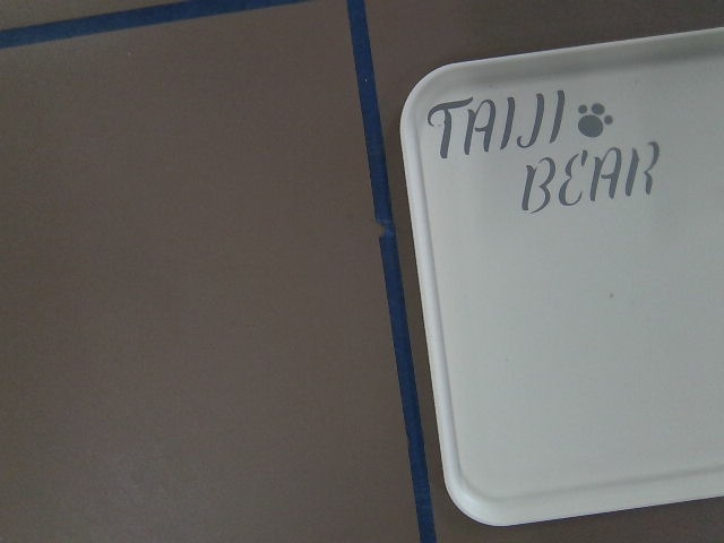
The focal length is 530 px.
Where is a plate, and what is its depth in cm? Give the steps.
Position in the image: (588, 341)
Edges: (557, 50), (616, 510)
Size in the image = sqrt((616 - 557)^2 + (510 - 50)^2) = 464 px
Physical size ≈ 27.4 cm
Distance = focal length * physical size / size in the image = 530 * 27.4 / 464 = 31.3 cm
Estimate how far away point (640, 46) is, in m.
0.29
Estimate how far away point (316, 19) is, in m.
0.30
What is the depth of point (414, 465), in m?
0.32
